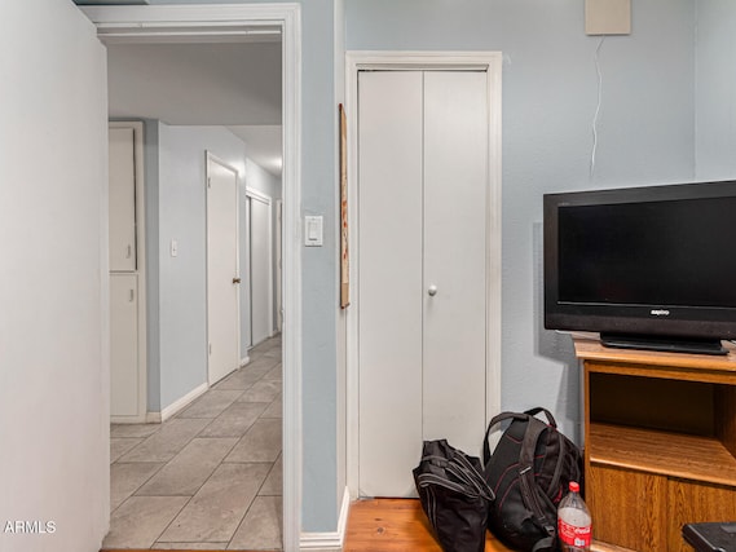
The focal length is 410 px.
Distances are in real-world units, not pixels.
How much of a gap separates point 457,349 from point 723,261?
1065mm

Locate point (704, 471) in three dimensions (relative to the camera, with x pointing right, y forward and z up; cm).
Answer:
(115, 138, -67)

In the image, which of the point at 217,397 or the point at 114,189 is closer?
the point at 114,189

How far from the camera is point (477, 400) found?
1956 millimetres

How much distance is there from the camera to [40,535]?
1292mm

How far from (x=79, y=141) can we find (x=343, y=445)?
1554 millimetres

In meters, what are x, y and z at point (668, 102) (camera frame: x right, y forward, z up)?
(1.39, 1.87, 0.80)

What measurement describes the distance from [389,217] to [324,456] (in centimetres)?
107

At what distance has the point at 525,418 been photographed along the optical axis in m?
1.76

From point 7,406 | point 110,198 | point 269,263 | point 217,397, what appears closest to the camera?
point 7,406

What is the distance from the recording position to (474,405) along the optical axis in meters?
1.96

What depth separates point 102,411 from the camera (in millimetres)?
1654

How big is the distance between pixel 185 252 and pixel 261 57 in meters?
1.77

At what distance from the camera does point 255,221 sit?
5578mm

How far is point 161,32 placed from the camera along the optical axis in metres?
1.61

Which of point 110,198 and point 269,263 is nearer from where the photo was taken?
point 110,198

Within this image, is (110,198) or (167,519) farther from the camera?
(110,198)

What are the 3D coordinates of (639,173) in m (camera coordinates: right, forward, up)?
(1.27, 1.90, 0.48)

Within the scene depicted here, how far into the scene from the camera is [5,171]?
117 cm

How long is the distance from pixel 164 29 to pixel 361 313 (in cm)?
140

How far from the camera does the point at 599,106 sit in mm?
1909

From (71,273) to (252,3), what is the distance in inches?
46.5

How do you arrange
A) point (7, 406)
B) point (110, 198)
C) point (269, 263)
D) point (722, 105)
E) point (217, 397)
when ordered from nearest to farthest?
point (7, 406)
point (722, 105)
point (110, 198)
point (217, 397)
point (269, 263)
